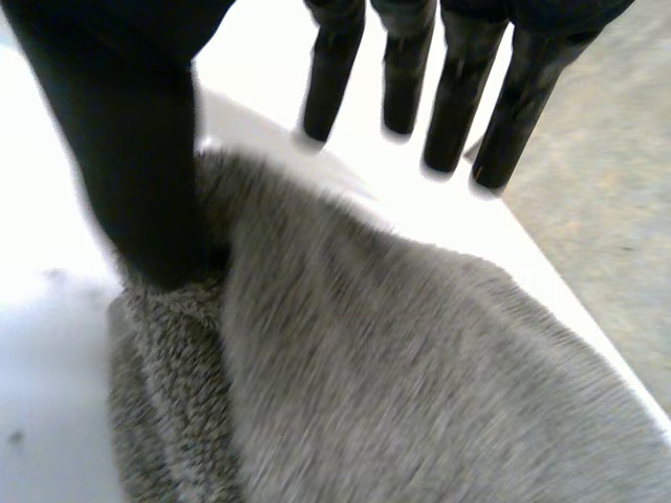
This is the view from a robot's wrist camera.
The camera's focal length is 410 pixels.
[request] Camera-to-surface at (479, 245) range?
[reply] About 0.517 metres.
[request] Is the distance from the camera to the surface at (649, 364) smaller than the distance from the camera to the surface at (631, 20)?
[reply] Yes.
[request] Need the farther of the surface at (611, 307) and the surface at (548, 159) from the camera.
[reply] The surface at (548, 159).
